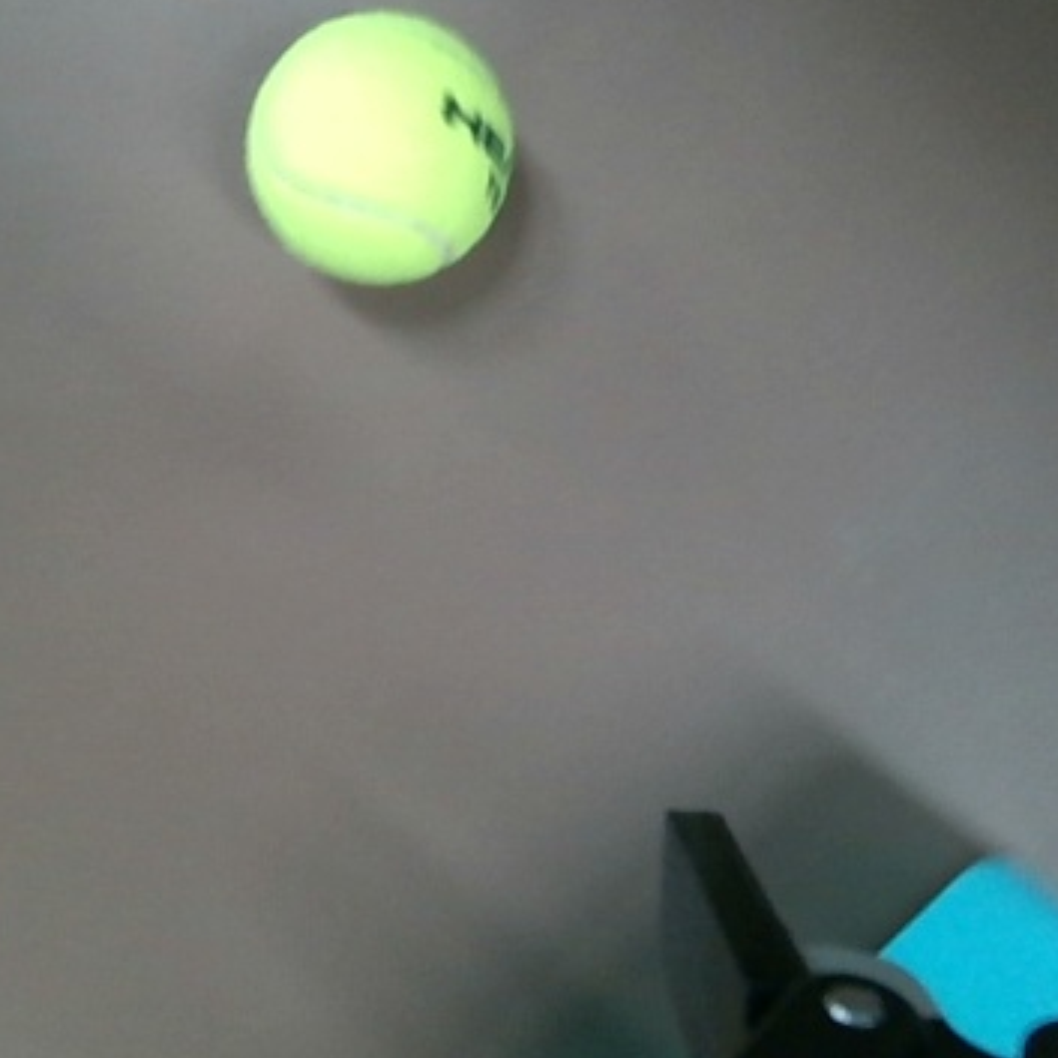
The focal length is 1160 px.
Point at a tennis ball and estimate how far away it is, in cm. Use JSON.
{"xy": [379, 124], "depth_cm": 26.8}
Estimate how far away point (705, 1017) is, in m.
0.12
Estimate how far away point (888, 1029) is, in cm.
10.0
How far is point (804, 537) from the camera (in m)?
0.32
